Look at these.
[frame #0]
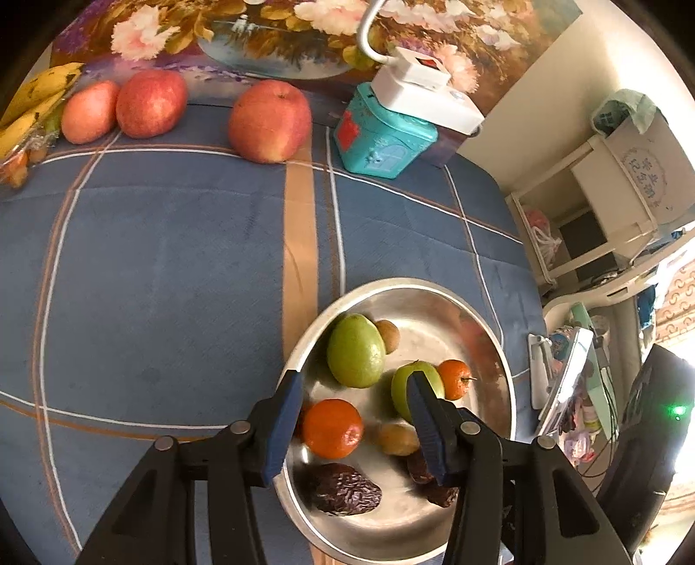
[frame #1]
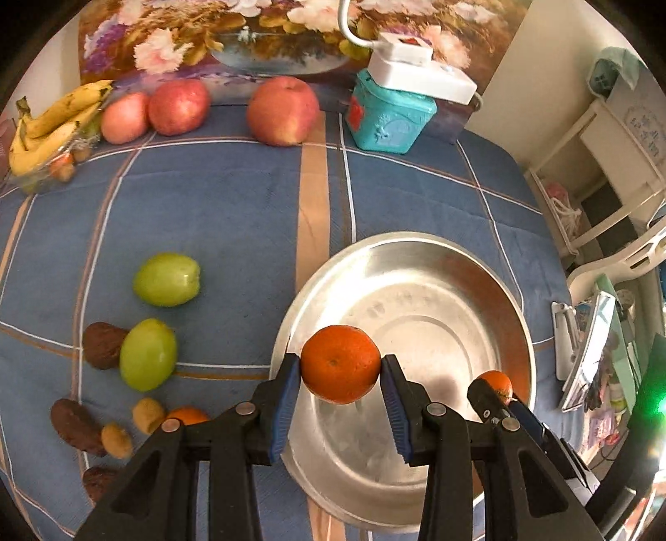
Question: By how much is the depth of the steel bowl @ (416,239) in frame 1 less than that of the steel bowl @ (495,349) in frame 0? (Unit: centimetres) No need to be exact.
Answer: 4

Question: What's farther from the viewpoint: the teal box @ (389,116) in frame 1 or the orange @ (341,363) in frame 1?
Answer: teal box

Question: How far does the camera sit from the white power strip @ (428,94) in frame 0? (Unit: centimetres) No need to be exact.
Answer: 17

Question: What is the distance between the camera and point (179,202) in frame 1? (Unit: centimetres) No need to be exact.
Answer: 18

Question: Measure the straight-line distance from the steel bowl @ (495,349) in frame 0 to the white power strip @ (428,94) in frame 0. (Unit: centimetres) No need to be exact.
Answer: 25

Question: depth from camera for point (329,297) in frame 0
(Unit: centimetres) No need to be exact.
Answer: 19

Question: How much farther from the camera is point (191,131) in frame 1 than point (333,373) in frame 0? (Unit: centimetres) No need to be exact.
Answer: 5

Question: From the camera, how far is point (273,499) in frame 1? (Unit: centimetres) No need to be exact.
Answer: 13

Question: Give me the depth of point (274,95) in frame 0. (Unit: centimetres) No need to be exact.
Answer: 16

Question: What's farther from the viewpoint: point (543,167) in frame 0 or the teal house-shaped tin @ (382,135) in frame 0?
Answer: point (543,167) in frame 0

